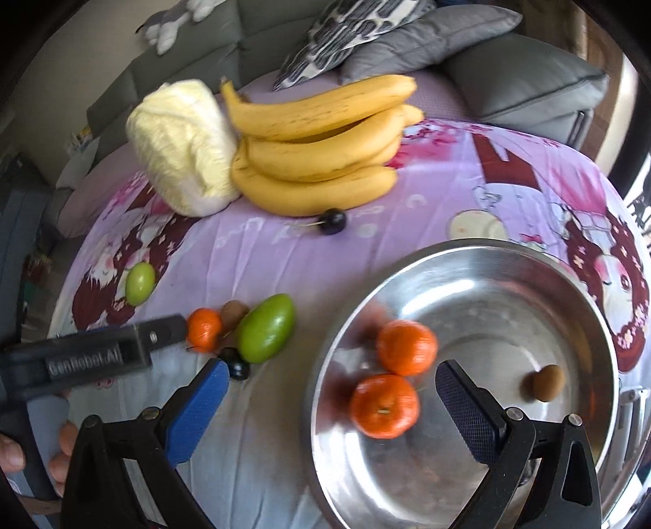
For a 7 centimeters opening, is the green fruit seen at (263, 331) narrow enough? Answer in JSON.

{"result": true}

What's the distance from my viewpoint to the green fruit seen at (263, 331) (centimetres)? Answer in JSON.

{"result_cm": 16.3}

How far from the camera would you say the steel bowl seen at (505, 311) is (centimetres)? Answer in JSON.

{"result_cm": 15.4}

